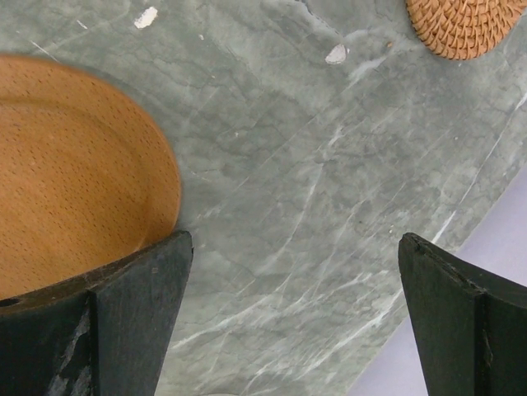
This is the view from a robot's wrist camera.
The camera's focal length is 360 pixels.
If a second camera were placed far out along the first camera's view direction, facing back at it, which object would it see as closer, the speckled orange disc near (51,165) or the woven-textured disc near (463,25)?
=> the woven-textured disc
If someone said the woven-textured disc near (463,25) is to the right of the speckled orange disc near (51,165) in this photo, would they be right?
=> yes
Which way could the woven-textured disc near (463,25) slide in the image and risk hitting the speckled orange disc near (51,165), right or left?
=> left
